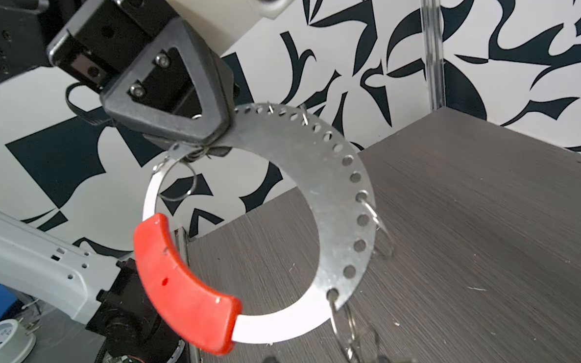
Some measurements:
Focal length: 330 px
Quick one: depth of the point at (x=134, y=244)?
The camera is 0.153 metres from the point at (x=134, y=244).

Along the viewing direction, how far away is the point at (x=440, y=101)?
Approximately 0.869 metres.

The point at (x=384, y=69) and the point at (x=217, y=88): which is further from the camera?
Looks like the point at (x=384, y=69).

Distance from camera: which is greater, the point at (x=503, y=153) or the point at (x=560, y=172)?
I think the point at (x=503, y=153).

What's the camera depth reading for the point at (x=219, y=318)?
About 0.114 metres.

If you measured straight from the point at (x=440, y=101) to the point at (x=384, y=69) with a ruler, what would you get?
It's about 0.195 metres.

